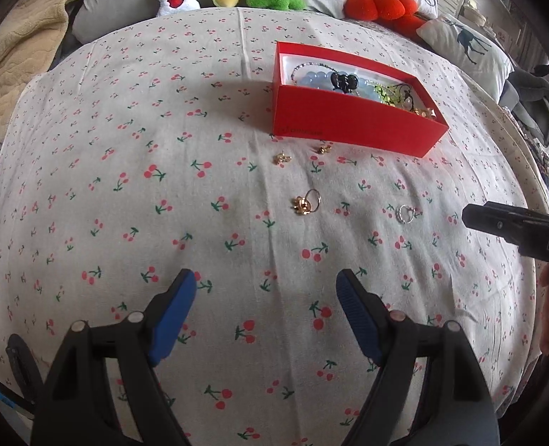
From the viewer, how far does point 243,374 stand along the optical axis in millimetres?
99

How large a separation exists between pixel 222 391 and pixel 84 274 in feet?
0.393

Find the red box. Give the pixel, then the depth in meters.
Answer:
(349, 126), 0.174 meters

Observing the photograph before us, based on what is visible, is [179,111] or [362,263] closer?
[362,263]

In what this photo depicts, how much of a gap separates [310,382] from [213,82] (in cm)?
27.9

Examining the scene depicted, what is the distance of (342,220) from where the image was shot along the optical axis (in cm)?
15.3

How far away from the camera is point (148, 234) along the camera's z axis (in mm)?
127

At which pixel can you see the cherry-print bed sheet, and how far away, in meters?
(97, 191), 0.132 meters

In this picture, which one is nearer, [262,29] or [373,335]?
[373,335]

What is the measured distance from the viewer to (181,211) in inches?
5.38

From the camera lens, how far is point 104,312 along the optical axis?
0.332 ft

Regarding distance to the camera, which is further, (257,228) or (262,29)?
(262,29)

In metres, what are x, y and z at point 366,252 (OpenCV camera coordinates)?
(0.065, 0.021, 0.143)

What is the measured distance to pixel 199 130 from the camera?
168 mm

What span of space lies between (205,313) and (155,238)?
0.058 meters

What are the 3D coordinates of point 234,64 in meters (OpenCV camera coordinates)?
(-0.049, -0.202, 0.222)

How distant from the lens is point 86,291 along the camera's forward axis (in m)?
0.102

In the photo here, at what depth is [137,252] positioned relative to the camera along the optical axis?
0.398 ft

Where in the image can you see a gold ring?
[304, 202]

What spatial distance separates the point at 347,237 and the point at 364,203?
0.034 meters
